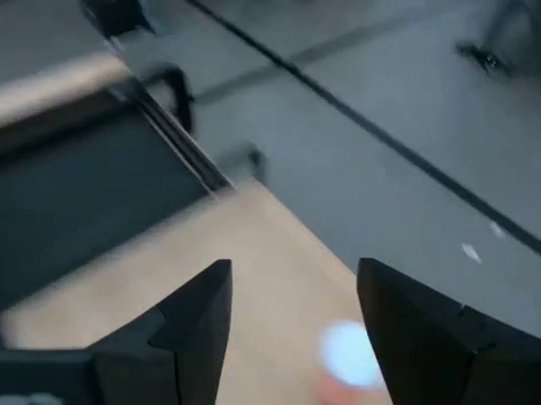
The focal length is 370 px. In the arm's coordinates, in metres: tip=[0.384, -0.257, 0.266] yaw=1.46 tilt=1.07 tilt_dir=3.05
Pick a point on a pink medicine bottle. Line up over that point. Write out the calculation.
Pink medicine bottle: pixel (348, 357)
Spot straight below the gripper: (285, 391)
Gap right in the picture ≈ 0.024 m
Gap up in the picture ≈ -0.002 m
Picture right, in the arm's axes = (cos(yaw), sin(yaw)) = (cos(1.46), sin(1.46)) = (0.111, 0.994)
Picture up, in the arm's axes = (-sin(yaw), cos(yaw)) = (-0.994, 0.111)
Move = gap right * picture right + gap up * picture up = 0.024 * (0.111, 0.994) + (-0.002) * (-0.994, 0.111) = (0.005, 0.024) m
Goal = tip + move = (0.384, -0.257) + (0.005, 0.024) = (0.389, -0.233) m
Length of the move = sqrt(0.005^2 + 0.024^2) = 0.025 m
Lined up before the move (within 0.02 m)? 0.025 >= 0.02, so no
